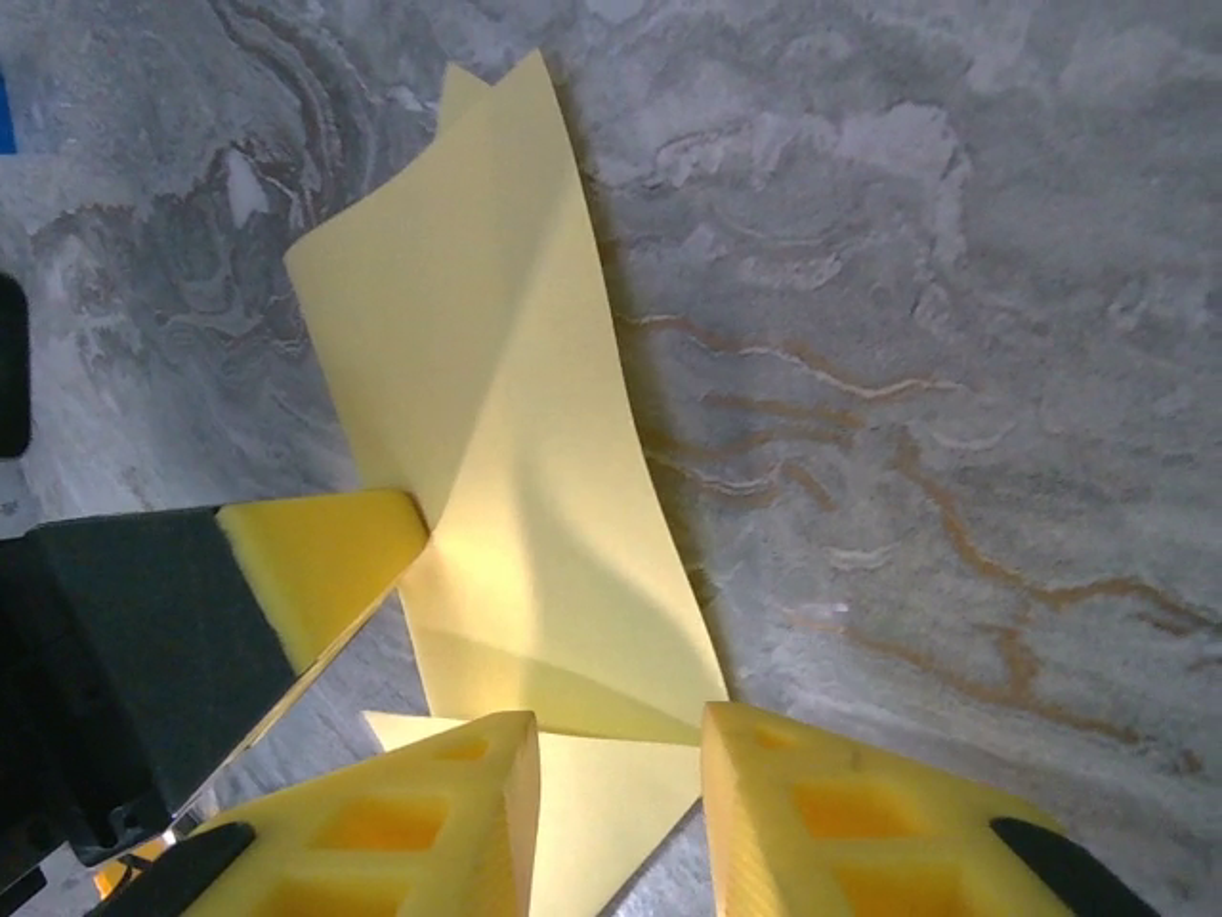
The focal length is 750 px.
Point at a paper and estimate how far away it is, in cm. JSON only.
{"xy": [451, 295], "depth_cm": 13.7}
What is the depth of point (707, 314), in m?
0.100
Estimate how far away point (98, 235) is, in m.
0.277
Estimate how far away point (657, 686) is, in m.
0.127
